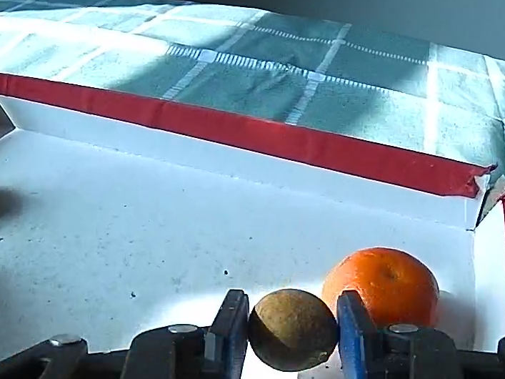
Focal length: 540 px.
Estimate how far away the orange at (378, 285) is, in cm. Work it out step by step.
Actual size ≈ 4.2 cm
Opposite edges: (325, 276), (439, 296)
Size in the image = √((439 − 325)² + (296 − 276)²) = 116 px
Distance from the camera = focal length × actual size / size in the image = 540 × 4.2 / 116 = 19.6 cm
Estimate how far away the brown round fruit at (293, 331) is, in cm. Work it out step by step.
Actual size ≈ 2.1 cm
Opposite edges: (293, 289), (293, 372)
Size in the image = 372 − 289 = 83 px
Distance from the camera = focal length × actual size / size in the image = 540 × 2.1 / 83 = 13.7 cm
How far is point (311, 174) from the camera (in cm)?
27.0
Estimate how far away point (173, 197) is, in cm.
26.2
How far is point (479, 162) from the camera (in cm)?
32.6
